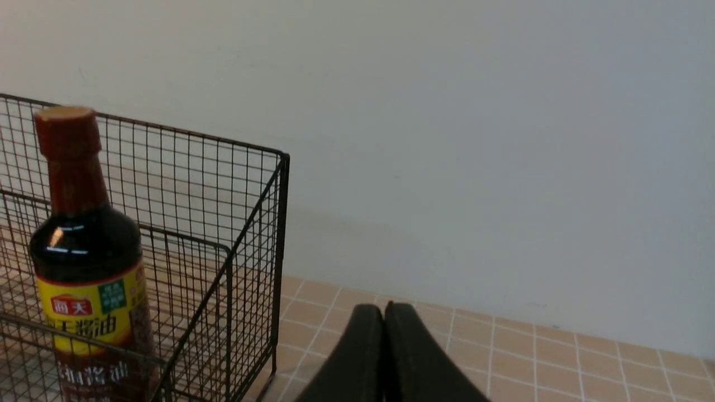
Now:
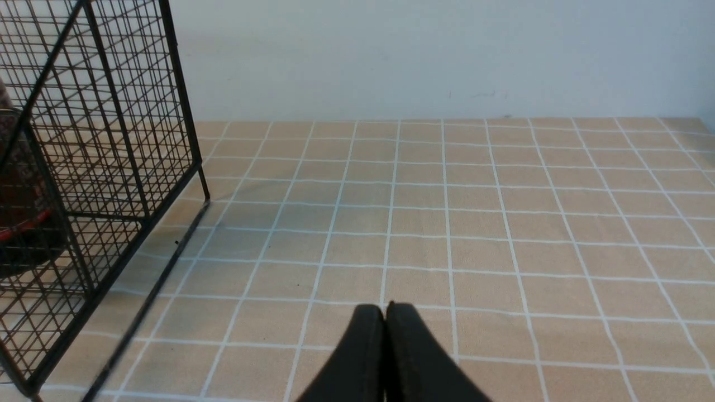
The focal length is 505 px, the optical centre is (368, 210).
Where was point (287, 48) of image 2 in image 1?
[367, 234]
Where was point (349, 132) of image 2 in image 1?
hidden
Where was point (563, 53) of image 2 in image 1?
[616, 287]
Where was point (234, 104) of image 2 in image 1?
[311, 266]
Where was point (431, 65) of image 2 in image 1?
[491, 271]
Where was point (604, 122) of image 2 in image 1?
[648, 354]
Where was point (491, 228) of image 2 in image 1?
out of view
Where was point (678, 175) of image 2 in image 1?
out of view
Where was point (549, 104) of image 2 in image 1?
[597, 326]
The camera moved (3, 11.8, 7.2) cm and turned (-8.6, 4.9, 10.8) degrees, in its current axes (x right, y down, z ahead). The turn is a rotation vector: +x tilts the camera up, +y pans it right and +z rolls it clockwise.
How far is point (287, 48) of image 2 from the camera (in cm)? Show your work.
Match in image 1: (367, 234)
Lens distortion: small
With the camera's turn undone = (367, 234) rotated by (8.6, -4.9, -10.8) degrees = (321, 162)
Parallax in y = 162 - 48 = 114 px
Pixels from centre = 162 - 210 = -48 px
Depth = (focal length * move down - pixels from centre * move ahead) / parallax = (505 * 11.8 - (-48) * 7.2) / 114 = (5959 - (-345.6)) / 114 = 6304.6 / 114 = 55.3 cm
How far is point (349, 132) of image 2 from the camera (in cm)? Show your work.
Match in image 1: hidden, so can't triangulate
Estimated depth ≈ 57.7 cm
